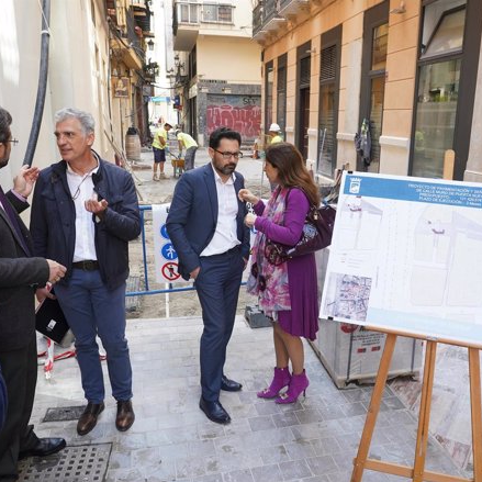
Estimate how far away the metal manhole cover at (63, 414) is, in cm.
324.4
